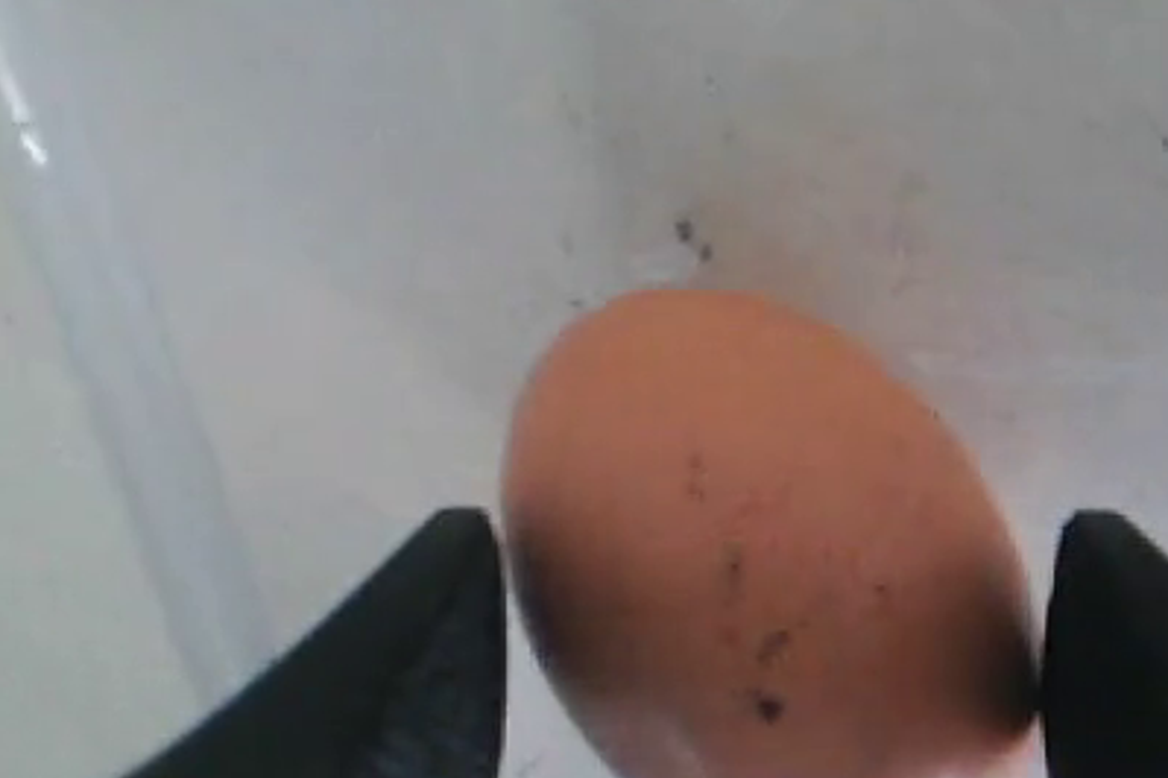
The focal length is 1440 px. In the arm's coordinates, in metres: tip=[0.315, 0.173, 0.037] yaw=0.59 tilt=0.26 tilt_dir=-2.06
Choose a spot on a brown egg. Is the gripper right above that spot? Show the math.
Brown egg: at (762, 580)
Where the gripper would land: (782, 611)
Error right in the image ≈ 0.000 m
Error up in the image ≈ 0.007 m
Image right, in the arm's axes = (cos(yaw), sin(yaw)) = (cos(0.59), sin(0.59)) = (0.831, 0.556)
Image up, in the arm's axes = (-sin(yaw), cos(yaw)) = (-0.556, 0.831)
Move = error right · image right + error up · image up = 0.000 · (0.831, 0.556) + 0.007 · (-0.556, 0.831) = (-0.004, 0.006) m
New position = tip + move = (0.315, 0.173) + (-0.004, 0.006) = (0.311, 0.179) m
Distance to move = √((-0.004)² + 0.006²) = 0.007 m
Lined up (within 0.02 m)? 0.007 < 0.02, so yes
